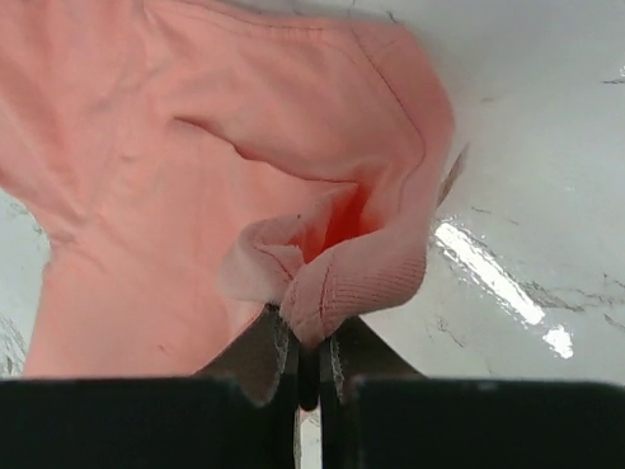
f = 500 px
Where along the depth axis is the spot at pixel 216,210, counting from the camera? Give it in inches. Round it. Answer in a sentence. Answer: The camera sees the spot at pixel 216,210 at a depth of 11 in.
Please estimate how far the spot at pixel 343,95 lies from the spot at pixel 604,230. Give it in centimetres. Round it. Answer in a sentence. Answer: The direct distance between the spot at pixel 343,95 and the spot at pixel 604,230 works out to 13 cm.
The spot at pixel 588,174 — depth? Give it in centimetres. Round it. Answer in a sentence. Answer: Looking through the camera, the spot at pixel 588,174 is about 20 cm away.
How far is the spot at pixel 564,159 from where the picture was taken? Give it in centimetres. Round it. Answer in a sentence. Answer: The spot at pixel 564,159 appears at a camera distance of 20 cm.
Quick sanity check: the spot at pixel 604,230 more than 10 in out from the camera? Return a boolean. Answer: false
